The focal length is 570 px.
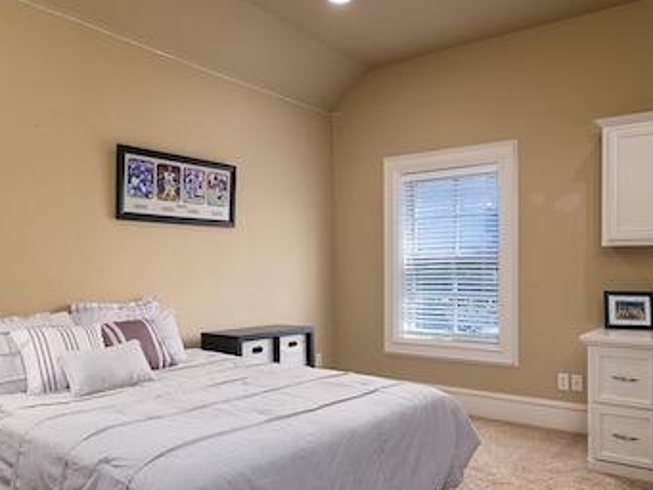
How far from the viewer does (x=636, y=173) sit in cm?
356

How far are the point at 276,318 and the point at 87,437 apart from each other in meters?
2.94

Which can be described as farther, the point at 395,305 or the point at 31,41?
the point at 395,305

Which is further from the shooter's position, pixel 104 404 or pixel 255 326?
pixel 255 326

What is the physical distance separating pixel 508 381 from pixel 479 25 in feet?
8.98

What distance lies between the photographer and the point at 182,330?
4164mm

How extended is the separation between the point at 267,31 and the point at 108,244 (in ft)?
6.41

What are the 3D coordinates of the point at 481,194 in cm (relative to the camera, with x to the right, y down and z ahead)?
(127, -41, 462)

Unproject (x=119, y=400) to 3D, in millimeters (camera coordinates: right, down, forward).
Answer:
(-896, 682, 2471)

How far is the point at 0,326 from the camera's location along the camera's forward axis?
2.90 meters

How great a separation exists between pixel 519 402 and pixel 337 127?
297 cm

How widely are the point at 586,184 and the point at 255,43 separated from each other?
266cm

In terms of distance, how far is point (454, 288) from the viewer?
476 cm

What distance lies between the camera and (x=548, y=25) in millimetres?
4246

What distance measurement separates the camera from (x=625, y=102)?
391 centimetres

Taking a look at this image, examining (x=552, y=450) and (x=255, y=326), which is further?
(x=255, y=326)

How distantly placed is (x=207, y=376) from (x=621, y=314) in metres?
2.74

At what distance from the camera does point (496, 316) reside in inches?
177

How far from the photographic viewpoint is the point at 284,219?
4.99 meters

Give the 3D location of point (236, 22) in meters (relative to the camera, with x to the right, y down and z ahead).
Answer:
(-0.63, -1.58, 4.09)

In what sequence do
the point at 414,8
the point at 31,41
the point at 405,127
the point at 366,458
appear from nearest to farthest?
the point at 366,458, the point at 31,41, the point at 414,8, the point at 405,127

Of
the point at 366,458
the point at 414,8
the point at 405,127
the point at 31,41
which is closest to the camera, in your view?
the point at 366,458

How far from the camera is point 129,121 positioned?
3831mm
